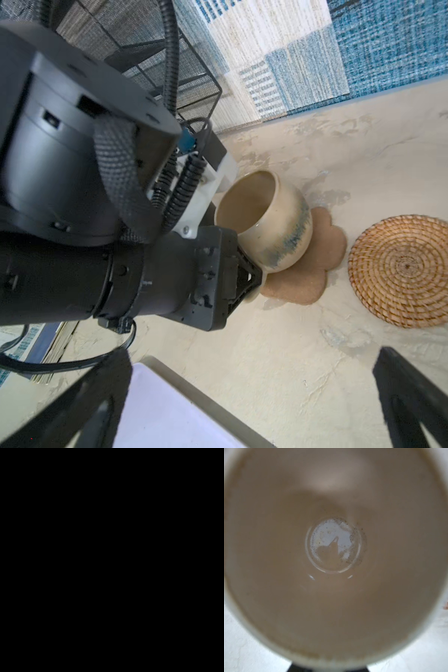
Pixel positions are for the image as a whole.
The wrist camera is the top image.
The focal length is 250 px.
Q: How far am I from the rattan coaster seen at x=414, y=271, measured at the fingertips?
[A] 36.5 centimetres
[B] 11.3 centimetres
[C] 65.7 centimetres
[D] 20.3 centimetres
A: D
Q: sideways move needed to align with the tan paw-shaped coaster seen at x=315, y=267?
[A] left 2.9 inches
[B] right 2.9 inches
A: B
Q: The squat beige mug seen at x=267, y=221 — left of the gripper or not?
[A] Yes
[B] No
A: B
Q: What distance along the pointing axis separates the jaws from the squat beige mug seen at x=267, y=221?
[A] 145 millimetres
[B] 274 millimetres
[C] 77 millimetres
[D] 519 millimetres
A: A
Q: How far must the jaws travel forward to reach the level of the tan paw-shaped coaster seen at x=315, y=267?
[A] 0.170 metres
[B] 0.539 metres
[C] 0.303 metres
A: A
